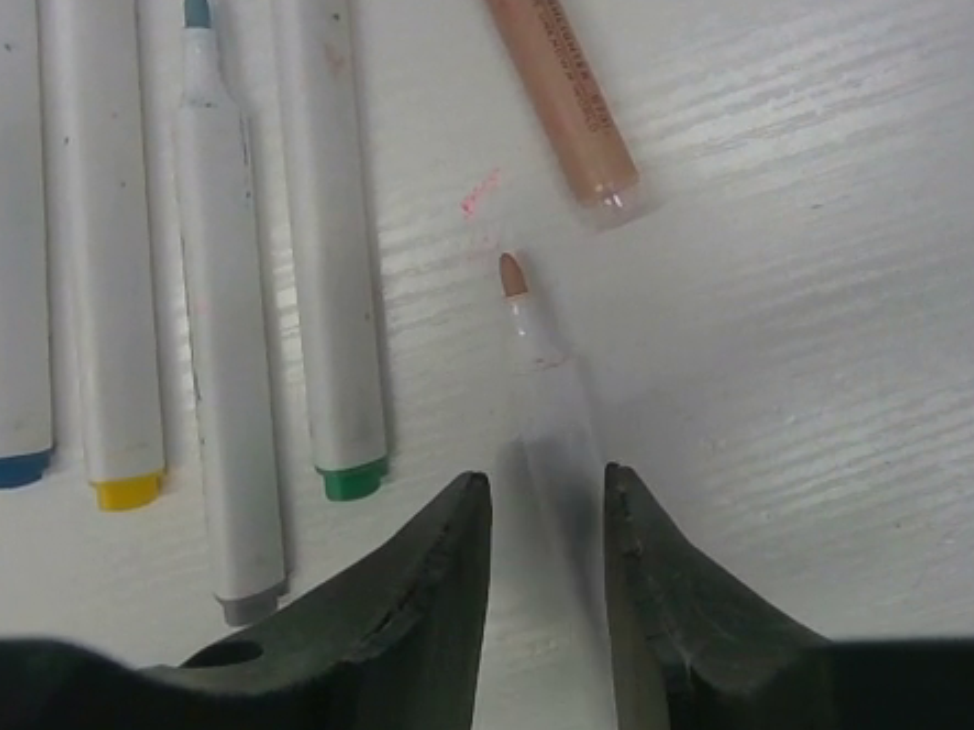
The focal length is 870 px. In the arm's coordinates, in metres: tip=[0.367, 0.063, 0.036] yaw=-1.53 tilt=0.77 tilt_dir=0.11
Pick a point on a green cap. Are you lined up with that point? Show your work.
Green cap: at (359, 482)
Where the gripper would land if lowered straight down: (550, 478)
Error right in the image ~ -0.034 m
Error up in the image ~ 0.000 m
Image right, in the arm's axes = (cos(yaw), sin(yaw)) = (cos(-1.53), sin(-1.53)) = (0.041, -0.999)
Image up, in the arm's axes = (-sin(yaw), cos(yaw)) = (0.999, 0.041)
Move = error right * image right + error up * image up = -0.034 * (0.041, -0.999) + 0.000 * (0.999, 0.041) = (-0.001, 0.034) m
Goal = tip + move = (0.367, 0.063) + (-0.001, 0.034) = (0.366, 0.097) m
Length of the move = sqrt((-0.001)**2 + 0.034**2) = 0.034 m
Lined up (within 0.02 m)? 0.034 >= 0.02, so no
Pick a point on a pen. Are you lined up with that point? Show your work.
Pen: at (227, 339)
Where the gripper would land if lowered straight down: (550, 478)
Error right in the image ~ -0.055 m
Error up in the image ~ 0.026 m
Image right, in the arm's axes = (cos(yaw), sin(yaw)) = (cos(-1.53), sin(-1.53)) = (0.041, -0.999)
Image up, in the arm's axes = (-sin(yaw), cos(yaw)) = (0.999, 0.041)
Move = error right * image right + error up * image up = -0.055 * (0.041, -0.999) + 0.026 * (0.999, 0.041) = (0.024, 0.056) m
Goal = tip + move = (0.367, 0.063) + (0.024, 0.056) = (0.391, 0.119) m
Length of the move = sqrt(0.024**2 + 0.056**2) = 0.061 m
Lined up (within 0.02 m)? 0.061 >= 0.02, so no
